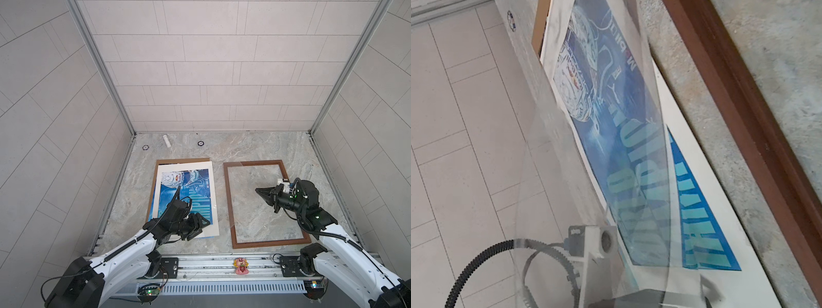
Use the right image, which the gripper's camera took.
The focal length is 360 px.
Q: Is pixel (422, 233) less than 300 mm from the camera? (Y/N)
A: N.
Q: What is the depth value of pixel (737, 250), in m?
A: The camera is 0.327 m from pixel (737, 250).
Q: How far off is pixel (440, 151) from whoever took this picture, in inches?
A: About 30.5 in.
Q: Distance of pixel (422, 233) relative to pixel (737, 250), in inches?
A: They're about 26.8 in apart.
